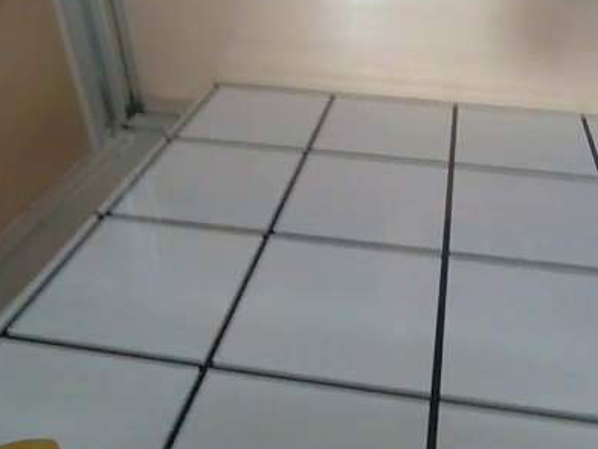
Prompt: Along the viewing direction, how far away is point (360, 448)?
Response: Roughly 227 mm.

Prompt: delta depth point (487, 6) vs point (163, 208)?
Response: 66 mm behind.

Prompt: Point (337, 147) from point (487, 6), distance?
Response: Close to 152 mm.

Prompt: I need the actual distance from point (163, 208) to point (87, 71), not the on-screen one.
Response: Close to 191 mm.

Prompt: What is the depth value of point (87, 71)?
Response: Approximately 498 mm.

Prompt: 800 mm: is point (337, 147) farther than that from the camera? (Y/N)
Response: N.

Prompt: camera to point (437, 257) distance pls
Response: 322 mm.

